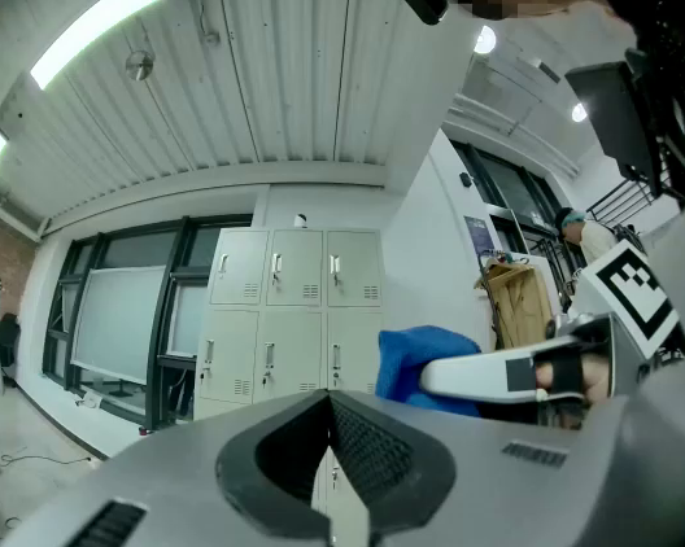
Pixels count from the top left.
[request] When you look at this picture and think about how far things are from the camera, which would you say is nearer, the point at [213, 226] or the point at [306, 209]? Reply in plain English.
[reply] The point at [306, 209] sits closer.
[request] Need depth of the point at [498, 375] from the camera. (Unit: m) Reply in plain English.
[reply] 0.09 meters or so.
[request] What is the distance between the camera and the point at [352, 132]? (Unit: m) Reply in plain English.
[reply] Depth: 1.53 meters.
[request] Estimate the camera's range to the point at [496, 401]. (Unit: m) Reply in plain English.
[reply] It's roughly 0.09 meters from the lens.
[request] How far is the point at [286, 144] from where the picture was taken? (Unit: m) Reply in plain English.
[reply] Roughly 1.59 meters from the viewpoint.
